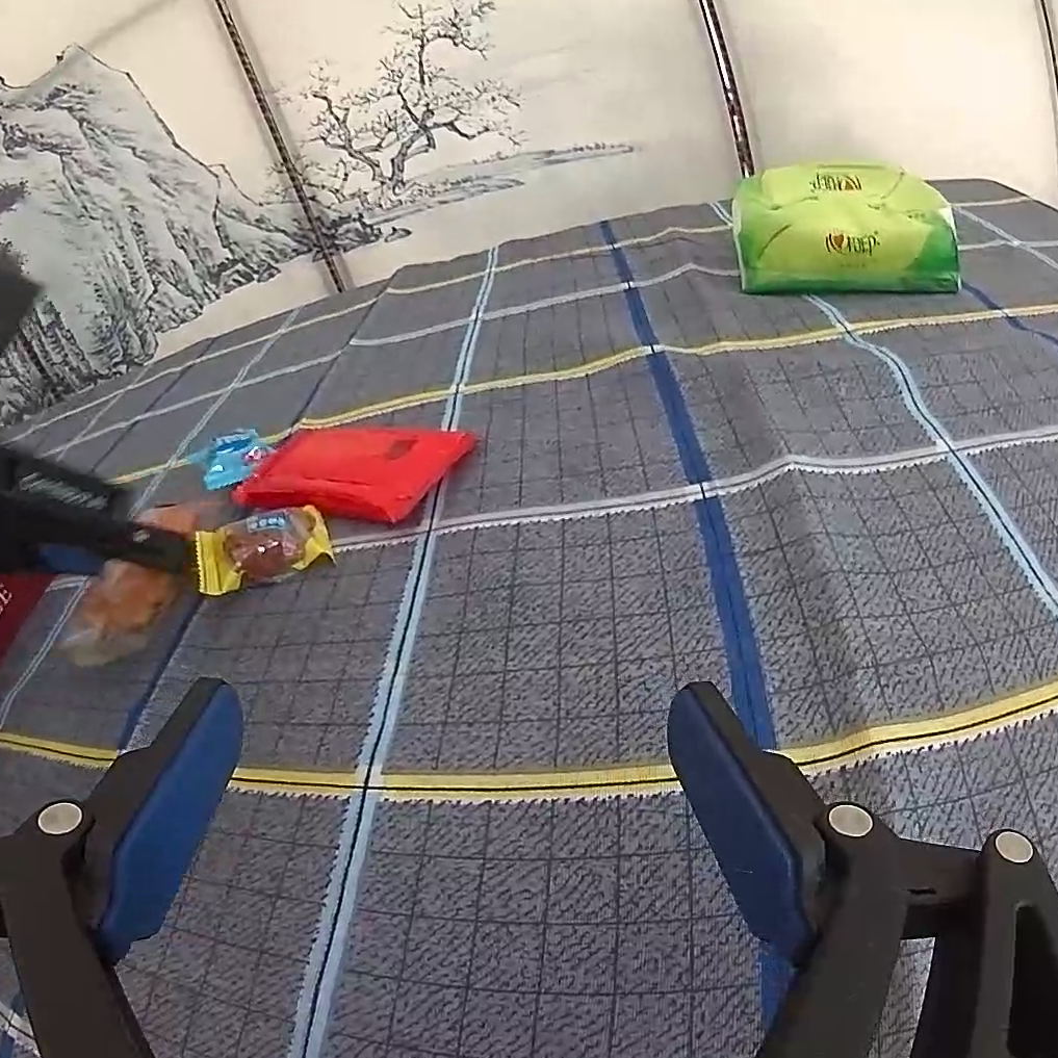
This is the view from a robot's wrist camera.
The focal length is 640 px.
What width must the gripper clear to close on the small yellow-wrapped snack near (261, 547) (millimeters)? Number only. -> 28
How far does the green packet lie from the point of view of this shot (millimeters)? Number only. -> 282
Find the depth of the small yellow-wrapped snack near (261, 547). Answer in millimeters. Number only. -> 249
